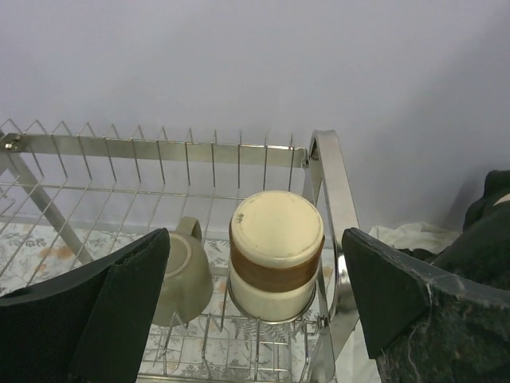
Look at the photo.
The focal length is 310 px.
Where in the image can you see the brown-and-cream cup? <276, 251>
